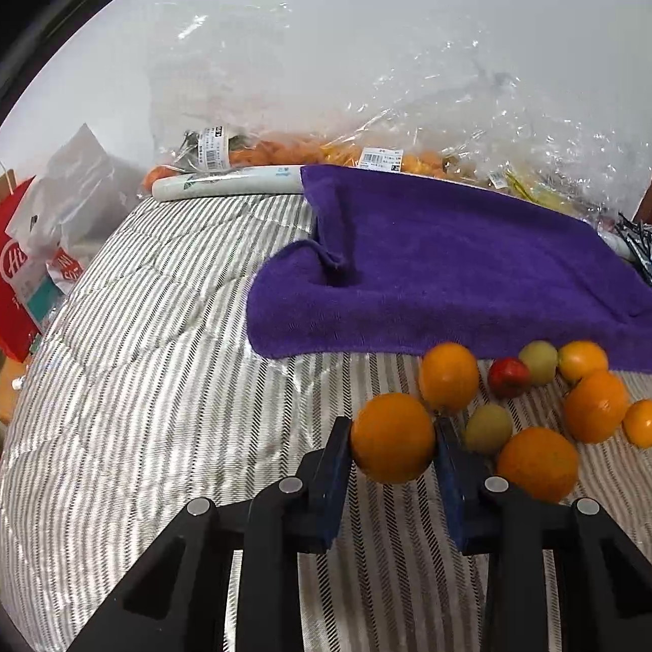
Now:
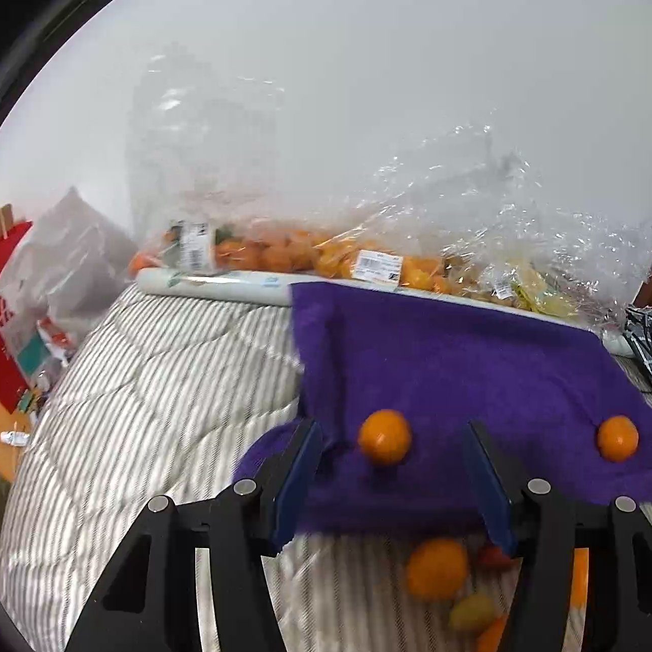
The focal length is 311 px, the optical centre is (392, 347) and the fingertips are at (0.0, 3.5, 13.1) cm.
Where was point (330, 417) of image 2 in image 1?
[341, 249]
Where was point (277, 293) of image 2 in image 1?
[288, 180]
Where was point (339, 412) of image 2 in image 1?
[349, 249]
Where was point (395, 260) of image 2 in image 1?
[396, 154]
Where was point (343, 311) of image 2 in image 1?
[350, 183]
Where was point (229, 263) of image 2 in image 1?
[242, 161]
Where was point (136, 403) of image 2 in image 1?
[154, 275]
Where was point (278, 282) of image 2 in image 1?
[289, 171]
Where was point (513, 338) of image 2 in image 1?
[510, 218]
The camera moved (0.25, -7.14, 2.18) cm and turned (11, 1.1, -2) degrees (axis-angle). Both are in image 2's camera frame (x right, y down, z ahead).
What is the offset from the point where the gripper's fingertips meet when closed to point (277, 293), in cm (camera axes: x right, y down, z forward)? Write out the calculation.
In image 1: (288, 180)
Lens distortion: too large to triangulate
Depth ≈ 29.1 cm
Right of the camera ≈ -11.4 cm
Down from the camera ≈ -5.3 cm
Offset = (right, down, depth) − fingertips = (-11.4, -5.3, 29.1) − (0.0, 3.5, 13.1) = (-11.4, -8.8, 16.0) cm
Between the fingers? no
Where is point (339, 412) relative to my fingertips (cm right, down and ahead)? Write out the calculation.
In image 1: (349, 249)
Lens distortion: small
Without the rotation = (349, 249) rotated by (-11, -1.1, 2) degrees = (347, 310)
Parallax in y = 310 − 412 = -102 px
Pixels from centre = 310 − 347 = -37 px
Depth = (focal length × move down − pixels from centre × move ahead) ÷ parallax = (311 × (-7.14) − (-37) × 2.18) ÷ (-102) = (-2220.54 − (-80.66)) ÷ (-102) = -2139.88 ÷ (-102) = 21.0 cm
Right of the camera ≈ -3.7 cm
Down from the camera ≈ 4.5 cm
Offset = (right, down, depth) − fingertips = (-3.7, 4.5, 21.0) − (0.0, 3.5, 13.1) = (-3.7, 1.0, 7.9) cm
Between the fingers? no
